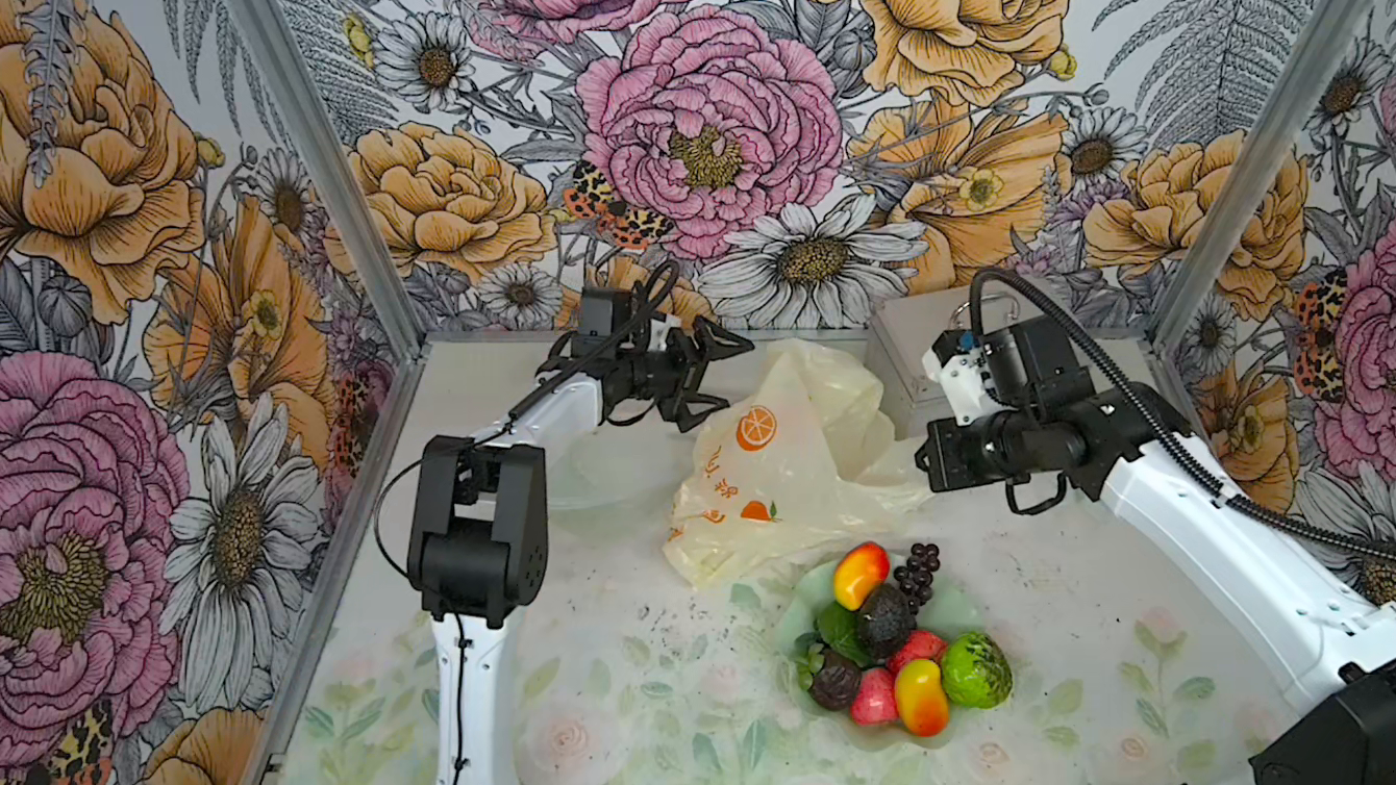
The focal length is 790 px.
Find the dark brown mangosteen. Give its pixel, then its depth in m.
(836, 684), 0.808 m
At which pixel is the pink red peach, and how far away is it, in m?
(874, 703), 0.815 m
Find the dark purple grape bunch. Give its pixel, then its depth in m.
(915, 577), 0.905 m
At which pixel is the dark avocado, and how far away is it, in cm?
(889, 615), 83.0 cm
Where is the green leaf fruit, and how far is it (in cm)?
(839, 627), 86.4 cm
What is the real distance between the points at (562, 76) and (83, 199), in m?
0.503
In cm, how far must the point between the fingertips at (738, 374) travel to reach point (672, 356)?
10.4
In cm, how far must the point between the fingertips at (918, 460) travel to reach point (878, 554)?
13.9
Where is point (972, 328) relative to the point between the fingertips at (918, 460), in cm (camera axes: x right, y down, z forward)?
2.8, -12.7, -10.5
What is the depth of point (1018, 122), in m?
1.026
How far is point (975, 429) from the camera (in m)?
0.707
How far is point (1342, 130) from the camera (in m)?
0.919
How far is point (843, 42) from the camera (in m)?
0.945
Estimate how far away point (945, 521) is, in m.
1.041
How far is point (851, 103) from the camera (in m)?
0.998
